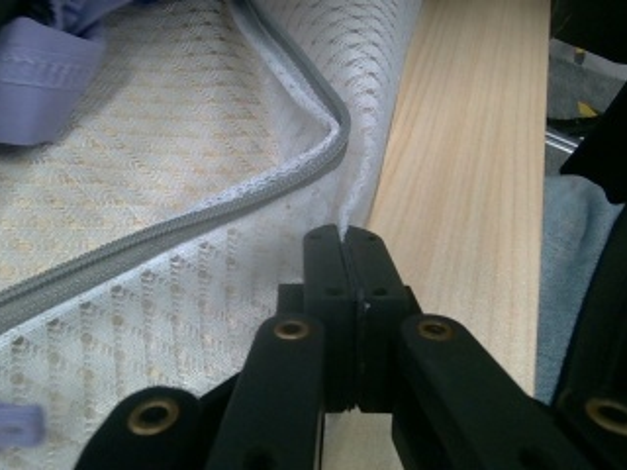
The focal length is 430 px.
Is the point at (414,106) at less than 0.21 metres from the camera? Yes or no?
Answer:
Yes.
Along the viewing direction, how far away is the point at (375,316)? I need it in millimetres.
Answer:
74 millimetres.
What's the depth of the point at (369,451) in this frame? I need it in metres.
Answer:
0.097 metres.
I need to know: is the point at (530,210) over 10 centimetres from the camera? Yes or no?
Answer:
Yes.
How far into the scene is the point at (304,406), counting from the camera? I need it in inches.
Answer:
2.1 inches.
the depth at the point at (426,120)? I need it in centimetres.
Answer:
15.3 centimetres.
